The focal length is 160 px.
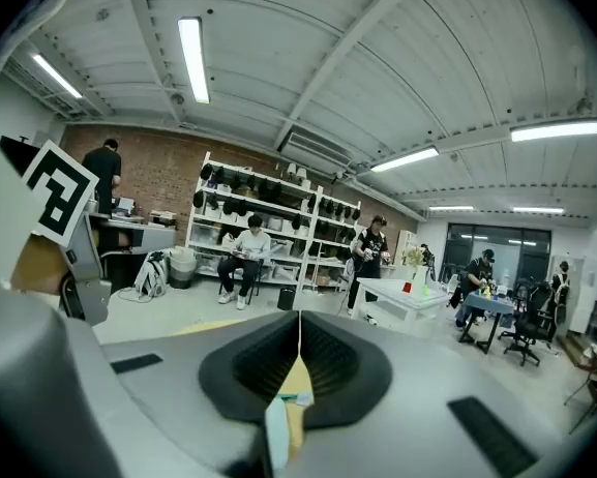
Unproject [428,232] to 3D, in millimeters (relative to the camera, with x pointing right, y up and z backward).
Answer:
(4551, 209, -4488)

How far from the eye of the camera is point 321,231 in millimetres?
2842

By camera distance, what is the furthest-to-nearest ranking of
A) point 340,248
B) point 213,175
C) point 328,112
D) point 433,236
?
point 433,236, point 340,248, point 213,175, point 328,112

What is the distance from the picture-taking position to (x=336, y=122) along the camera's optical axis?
6.842 feet

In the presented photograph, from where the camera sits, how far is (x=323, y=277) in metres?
2.991

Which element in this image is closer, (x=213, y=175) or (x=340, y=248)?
(x=213, y=175)

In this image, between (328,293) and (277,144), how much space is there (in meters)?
3.184

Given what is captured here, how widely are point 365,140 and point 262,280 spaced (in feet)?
10.036

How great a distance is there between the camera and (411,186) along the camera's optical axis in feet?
11.342

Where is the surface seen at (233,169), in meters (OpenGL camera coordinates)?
(-1.026, 1.091, -2.210)

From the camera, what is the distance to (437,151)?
1.489 m

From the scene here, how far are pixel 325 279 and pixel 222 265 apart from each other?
6.387 ft

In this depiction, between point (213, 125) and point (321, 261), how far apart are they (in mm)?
3559

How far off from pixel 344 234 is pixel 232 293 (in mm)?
2322

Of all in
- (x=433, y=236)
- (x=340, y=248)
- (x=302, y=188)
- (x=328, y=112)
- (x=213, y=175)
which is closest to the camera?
(x=328, y=112)

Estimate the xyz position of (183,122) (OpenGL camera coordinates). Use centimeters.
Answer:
(-222.0, 221.9, -215.5)

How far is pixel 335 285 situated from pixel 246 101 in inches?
144.00

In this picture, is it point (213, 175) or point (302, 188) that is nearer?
point (213, 175)

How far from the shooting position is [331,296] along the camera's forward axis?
2960 mm

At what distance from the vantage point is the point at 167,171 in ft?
7.502

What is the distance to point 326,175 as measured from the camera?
338.8cm

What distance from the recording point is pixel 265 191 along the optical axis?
248.5 cm
